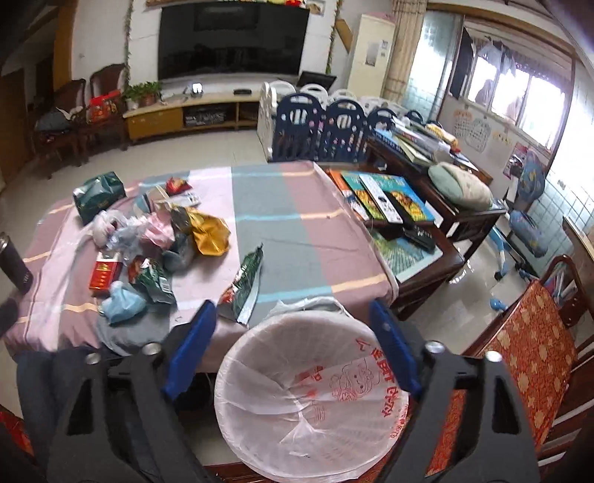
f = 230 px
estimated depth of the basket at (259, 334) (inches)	13
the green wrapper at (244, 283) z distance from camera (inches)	14
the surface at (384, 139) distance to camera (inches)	32
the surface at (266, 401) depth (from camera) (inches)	14
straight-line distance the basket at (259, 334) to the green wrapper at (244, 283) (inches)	3
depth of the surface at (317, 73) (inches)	88
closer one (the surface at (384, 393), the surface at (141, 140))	surface at (384, 393)
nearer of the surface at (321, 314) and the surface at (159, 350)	surface at (159, 350)
